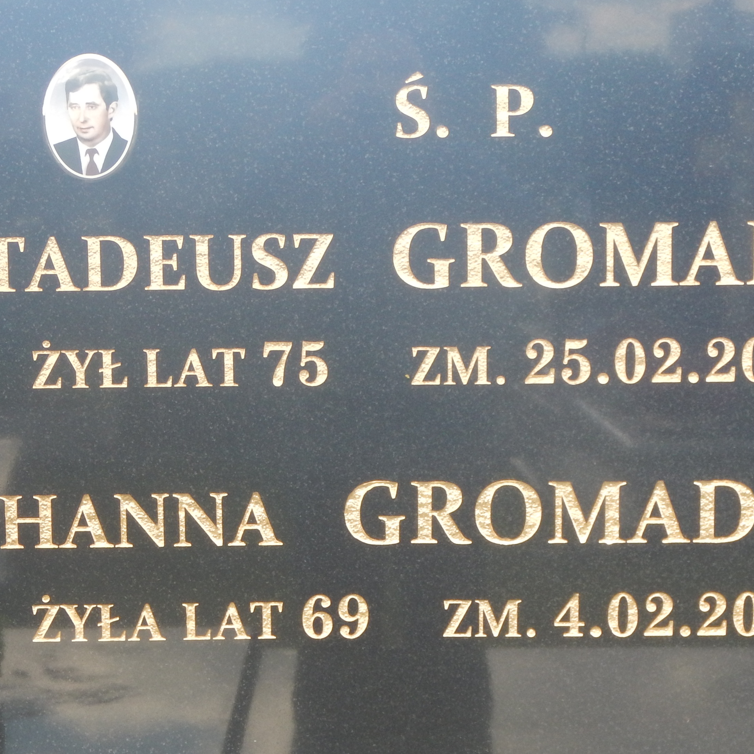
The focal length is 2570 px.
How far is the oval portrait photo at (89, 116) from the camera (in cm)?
245.1
